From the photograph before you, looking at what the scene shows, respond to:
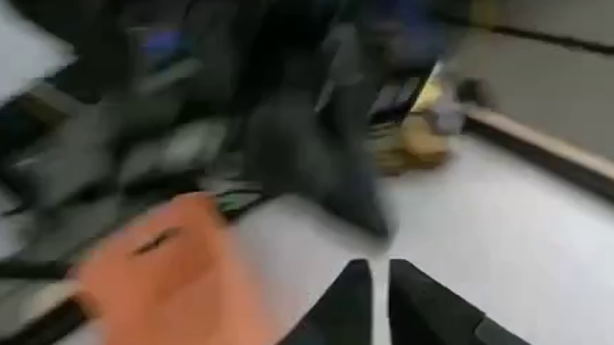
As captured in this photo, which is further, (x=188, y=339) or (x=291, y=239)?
(x=291, y=239)

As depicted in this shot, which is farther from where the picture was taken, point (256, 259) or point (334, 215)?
point (256, 259)

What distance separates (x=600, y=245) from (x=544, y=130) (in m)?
1.557

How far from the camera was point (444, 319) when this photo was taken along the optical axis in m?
0.071

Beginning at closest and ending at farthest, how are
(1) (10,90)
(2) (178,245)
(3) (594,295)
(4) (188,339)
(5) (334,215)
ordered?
(5) (334,215) → (3) (594,295) → (4) (188,339) → (2) (178,245) → (1) (10,90)

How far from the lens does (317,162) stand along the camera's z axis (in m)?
0.208

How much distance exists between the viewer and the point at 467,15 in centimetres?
302.1

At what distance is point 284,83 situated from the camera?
21.5cm

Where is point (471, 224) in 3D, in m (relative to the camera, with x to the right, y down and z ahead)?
(0.179, 0.056, 0.492)

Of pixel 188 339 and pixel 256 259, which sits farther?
pixel 256 259

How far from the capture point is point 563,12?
2.438 meters

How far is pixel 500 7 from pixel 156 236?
9.303 feet

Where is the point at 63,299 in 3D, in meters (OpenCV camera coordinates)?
(-0.390, 0.206, 0.759)

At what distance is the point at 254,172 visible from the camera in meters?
0.218

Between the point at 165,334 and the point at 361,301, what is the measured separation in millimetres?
565

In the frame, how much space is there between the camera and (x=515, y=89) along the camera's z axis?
209.1 centimetres

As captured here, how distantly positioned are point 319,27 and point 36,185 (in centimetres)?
364.9

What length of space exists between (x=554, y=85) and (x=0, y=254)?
3.801m

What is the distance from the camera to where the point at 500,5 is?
2.870m

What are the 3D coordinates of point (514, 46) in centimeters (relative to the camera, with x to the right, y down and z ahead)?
(108.8, -65.8, 240.6)

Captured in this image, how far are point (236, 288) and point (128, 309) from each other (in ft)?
0.798

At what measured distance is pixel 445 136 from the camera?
2.086 ft

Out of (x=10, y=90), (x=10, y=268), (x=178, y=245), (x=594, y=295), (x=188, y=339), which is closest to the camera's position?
(x=594, y=295)
